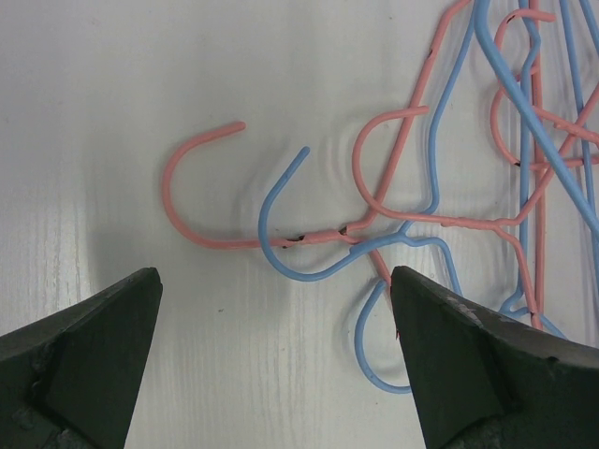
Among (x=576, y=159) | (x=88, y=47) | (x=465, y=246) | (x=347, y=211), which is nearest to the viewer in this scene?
(x=88, y=47)

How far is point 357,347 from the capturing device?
0.687ft

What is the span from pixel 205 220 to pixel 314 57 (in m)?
0.098

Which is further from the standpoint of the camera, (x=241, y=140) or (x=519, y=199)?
(x=519, y=199)

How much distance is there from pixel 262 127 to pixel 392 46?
3.38 inches

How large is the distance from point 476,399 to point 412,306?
42mm

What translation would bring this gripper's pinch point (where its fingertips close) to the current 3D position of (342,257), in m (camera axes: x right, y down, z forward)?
(0.031, -0.002, 0.061)

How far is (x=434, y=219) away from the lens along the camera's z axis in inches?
8.85

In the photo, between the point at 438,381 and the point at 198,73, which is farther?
the point at 198,73

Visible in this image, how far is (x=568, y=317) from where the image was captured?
26.0 cm

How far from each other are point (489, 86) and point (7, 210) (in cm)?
25.6

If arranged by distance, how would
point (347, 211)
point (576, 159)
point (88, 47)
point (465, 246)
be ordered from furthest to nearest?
point (576, 159) → point (465, 246) → point (347, 211) → point (88, 47)

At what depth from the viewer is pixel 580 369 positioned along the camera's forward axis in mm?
60

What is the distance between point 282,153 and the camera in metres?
0.200

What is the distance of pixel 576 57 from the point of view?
0.255 meters

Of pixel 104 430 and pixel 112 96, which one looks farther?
pixel 112 96

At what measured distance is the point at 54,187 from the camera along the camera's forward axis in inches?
6.60

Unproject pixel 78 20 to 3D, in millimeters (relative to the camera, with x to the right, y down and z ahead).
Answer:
(-96, -89, 170)

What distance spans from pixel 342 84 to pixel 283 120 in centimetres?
3.8

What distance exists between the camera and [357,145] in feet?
0.677

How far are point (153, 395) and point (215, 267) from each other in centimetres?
6.5

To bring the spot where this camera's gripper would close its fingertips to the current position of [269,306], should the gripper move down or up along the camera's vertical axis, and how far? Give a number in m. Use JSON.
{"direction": "down", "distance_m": 0.021}

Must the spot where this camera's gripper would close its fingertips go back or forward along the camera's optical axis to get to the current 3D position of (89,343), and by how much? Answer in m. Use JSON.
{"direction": "back", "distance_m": 0.059}

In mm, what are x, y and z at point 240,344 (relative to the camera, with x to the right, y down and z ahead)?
(-29, 58, 194)

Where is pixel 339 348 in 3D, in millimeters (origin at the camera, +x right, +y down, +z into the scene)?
(20, 65, 211)

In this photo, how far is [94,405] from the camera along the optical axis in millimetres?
93

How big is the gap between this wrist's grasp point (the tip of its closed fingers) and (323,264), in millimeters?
63
